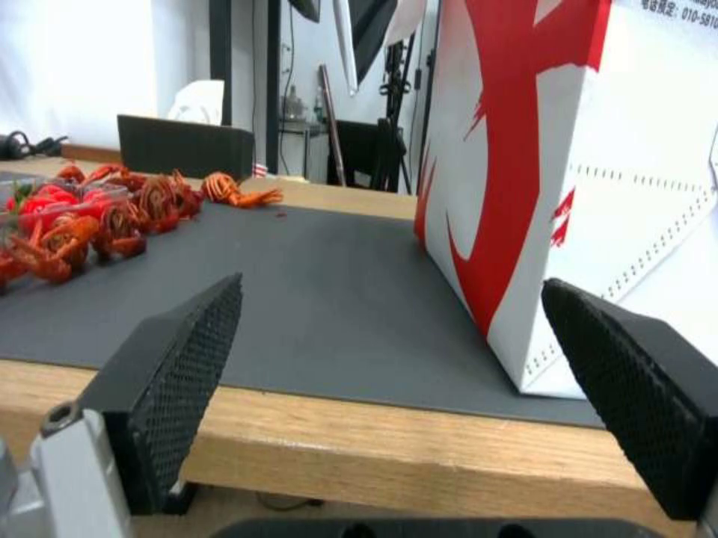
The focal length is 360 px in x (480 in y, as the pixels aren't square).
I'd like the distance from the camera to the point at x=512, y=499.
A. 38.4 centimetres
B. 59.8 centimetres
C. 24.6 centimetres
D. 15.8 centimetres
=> D
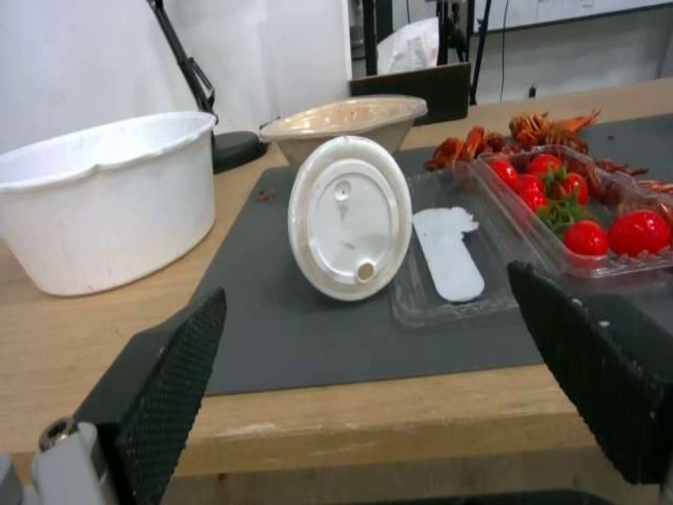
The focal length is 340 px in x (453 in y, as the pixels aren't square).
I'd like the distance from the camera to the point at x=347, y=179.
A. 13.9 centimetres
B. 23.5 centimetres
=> B
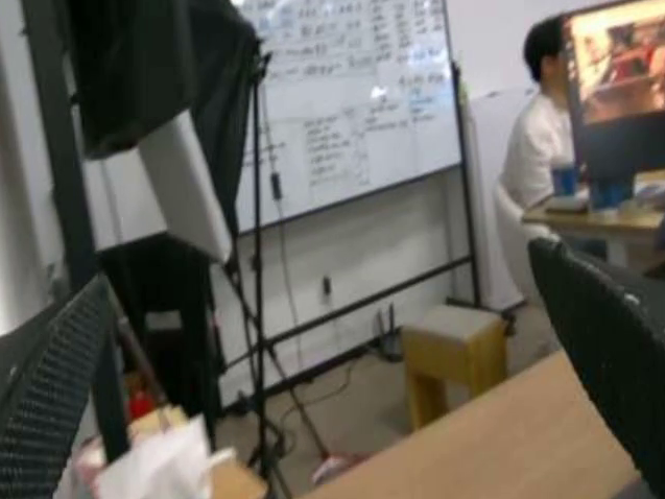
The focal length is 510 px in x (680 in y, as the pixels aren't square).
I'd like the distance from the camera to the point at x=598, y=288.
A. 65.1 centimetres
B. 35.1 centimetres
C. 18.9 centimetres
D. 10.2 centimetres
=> D
